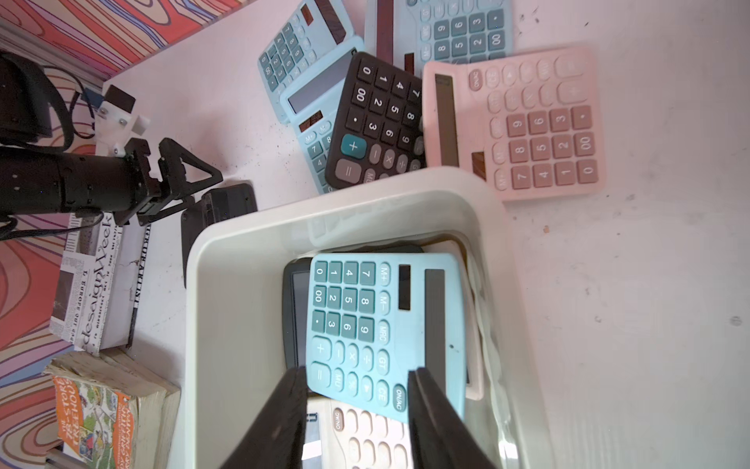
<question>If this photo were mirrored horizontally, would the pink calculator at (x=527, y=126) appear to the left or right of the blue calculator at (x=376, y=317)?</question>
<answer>Left</answer>
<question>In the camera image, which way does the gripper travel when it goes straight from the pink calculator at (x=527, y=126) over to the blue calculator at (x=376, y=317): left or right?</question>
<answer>Left</answer>
